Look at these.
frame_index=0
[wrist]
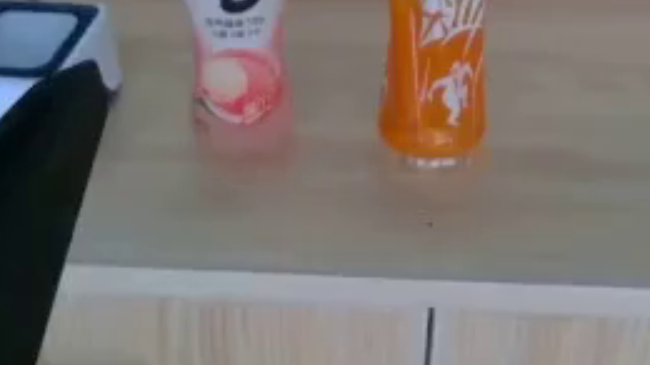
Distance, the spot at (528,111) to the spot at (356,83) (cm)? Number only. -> 11.9
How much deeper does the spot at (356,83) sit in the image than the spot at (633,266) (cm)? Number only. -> 14.6
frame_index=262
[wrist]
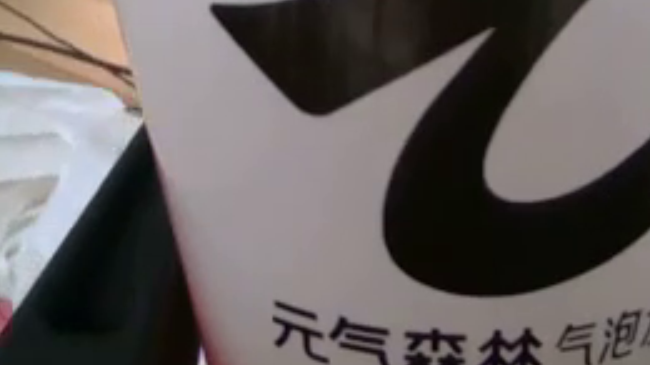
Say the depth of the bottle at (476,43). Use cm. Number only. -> 5.8
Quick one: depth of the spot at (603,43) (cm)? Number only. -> 5.8
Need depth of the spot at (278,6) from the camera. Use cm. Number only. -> 6.0
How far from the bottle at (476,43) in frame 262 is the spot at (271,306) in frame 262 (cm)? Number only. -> 3.3
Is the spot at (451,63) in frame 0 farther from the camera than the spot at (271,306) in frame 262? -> yes
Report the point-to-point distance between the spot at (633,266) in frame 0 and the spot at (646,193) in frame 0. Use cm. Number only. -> 6.1
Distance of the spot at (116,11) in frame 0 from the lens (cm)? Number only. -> 67.2
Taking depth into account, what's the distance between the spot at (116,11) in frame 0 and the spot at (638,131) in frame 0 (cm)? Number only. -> 42.0
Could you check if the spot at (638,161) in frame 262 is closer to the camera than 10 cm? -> yes
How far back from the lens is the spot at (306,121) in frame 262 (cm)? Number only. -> 6.4
